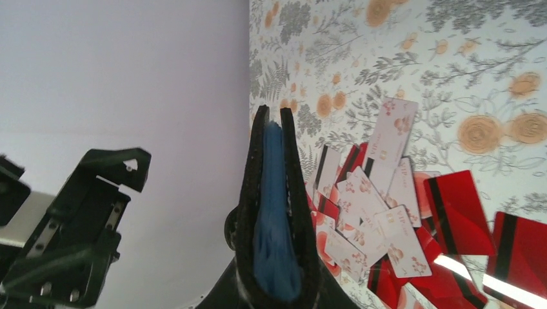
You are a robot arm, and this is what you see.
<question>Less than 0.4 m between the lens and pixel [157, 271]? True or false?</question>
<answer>false</answer>
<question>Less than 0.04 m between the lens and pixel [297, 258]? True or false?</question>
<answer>false</answer>
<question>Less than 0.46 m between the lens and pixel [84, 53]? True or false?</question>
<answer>false</answer>
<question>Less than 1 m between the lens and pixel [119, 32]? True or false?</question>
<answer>true</answer>
